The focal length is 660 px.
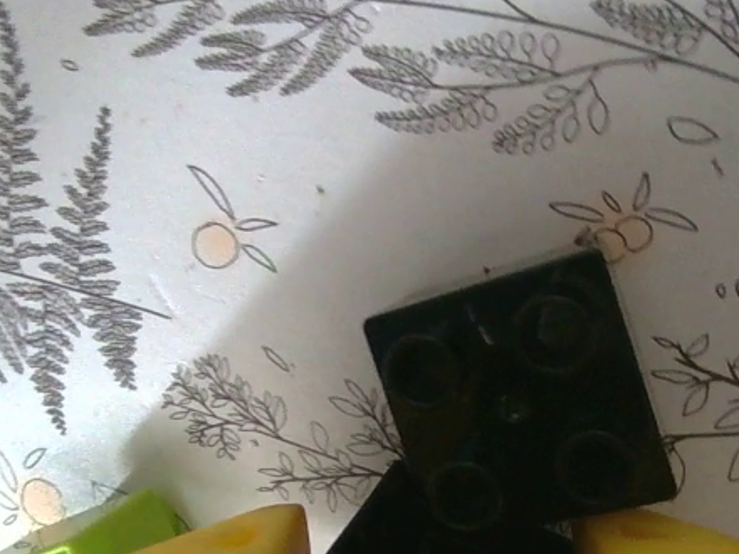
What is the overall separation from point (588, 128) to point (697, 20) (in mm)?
19

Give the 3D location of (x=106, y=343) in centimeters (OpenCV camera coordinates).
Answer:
(-4.7, 1.2, 12.3)

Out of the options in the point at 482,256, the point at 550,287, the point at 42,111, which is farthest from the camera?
the point at 42,111

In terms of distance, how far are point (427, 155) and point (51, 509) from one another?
10.2 cm

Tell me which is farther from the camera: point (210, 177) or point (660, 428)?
point (210, 177)

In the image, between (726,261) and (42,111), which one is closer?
(726,261)

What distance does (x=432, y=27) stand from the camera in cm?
9.5

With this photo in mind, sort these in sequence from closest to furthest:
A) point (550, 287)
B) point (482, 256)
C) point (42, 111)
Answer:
point (550, 287) < point (482, 256) < point (42, 111)

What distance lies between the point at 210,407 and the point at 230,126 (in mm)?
48

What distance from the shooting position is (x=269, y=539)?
0.261 feet

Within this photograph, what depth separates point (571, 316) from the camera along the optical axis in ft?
0.25

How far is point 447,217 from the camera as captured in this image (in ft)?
0.32

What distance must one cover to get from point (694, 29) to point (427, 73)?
3.7cm

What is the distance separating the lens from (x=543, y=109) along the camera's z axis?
0.09 meters

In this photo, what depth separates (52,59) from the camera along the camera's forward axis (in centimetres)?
11.9

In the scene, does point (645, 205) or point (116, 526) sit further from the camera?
point (116, 526)

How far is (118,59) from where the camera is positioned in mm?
114

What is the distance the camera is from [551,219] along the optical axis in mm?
93

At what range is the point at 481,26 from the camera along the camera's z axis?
93 mm

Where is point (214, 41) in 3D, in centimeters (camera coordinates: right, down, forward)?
(-2.5, -3.8, 10.7)

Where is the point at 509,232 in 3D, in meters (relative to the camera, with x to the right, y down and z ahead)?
(0.021, -0.007, 0.095)

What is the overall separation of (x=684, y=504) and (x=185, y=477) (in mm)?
85

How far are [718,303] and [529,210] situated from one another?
0.03 m
